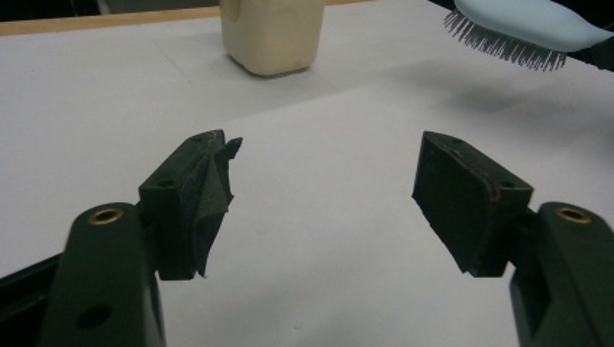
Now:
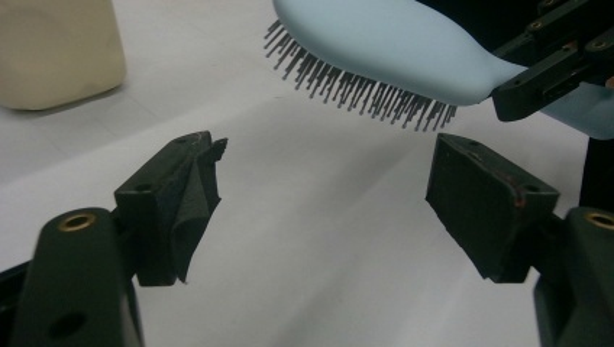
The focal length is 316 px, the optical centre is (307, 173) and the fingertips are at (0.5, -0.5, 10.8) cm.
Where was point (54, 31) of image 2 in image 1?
[294, 21]
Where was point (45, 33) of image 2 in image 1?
[290, 23]
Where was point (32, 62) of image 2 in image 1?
[277, 41]
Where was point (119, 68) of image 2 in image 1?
[315, 53]
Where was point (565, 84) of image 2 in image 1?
out of view
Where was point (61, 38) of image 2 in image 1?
[296, 27]
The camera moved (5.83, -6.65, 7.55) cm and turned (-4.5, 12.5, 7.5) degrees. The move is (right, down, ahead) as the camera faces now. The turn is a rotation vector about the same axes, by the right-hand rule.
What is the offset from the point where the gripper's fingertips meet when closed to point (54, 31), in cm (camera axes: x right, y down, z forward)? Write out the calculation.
Same point in image 1: (294, 21)
Lens distortion: small
Corrected for the turn = (294, 21) rotated by (4.5, -12.5, -7.5) degrees = (198, -10)
Disparity in x = 198 - 54 = 144 px
Pixels from centre = 198 - 307 = -109 px
Depth = (focal length * move right - pixels from centre * move ahead) / disparity = (316 * 5.83 - (-109) * 7.55) / 144 = (1842.28 - (-822.95)) / 144 = 2665.23 / 144 = 18.5 cm
Right of the camera ~ -15.0 cm
Down from the camera ~ -8.5 cm
From the fingertips = (right, down, depth) - fingertips = (-15.0, -8.5, 18.5) - (0.5, -0.5, 10.8) = (-15.5, -8.0, 7.7) cm
Between the fingers? no
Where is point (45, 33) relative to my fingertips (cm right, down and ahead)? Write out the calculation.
Same point in image 1: (290, 23)
Lens distortion: small
Corrected for the turn = (290, 23) rotated by (4.5, -12.5, -7.5) degrees = (193, -8)
Disparity in x = 193 - 45 = 148 px
Pixels from centre = 193 - 307 = -114 px
Depth = (focal length * move right - pixels from centre * move ahead) / disparity = (316 * 5.83 - (-114) * 7.55) / 148 = (1842.28 - (-860.7)) / 148 = 2702.98 / 148 = 18.3 cm
Right of the camera ~ -15.4 cm
Down from the camera ~ -8.2 cm
From the fingertips = (right, down, depth) - fingertips = (-15.4, -8.2, 18.3) - (0.5, -0.5, 10.8) = (-15.9, -7.7, 7.5) cm
Between the fingers? no
